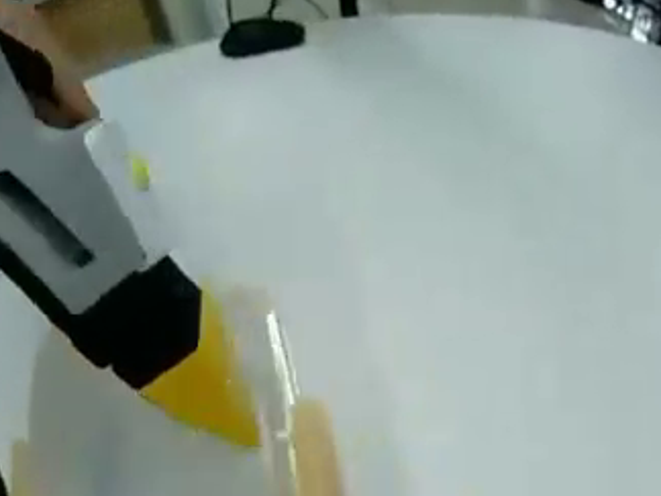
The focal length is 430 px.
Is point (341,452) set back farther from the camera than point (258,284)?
nope
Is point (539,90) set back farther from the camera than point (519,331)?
yep
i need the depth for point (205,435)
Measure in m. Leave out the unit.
0.199
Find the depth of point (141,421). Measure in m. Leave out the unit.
0.203
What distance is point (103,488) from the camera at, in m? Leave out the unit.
0.177
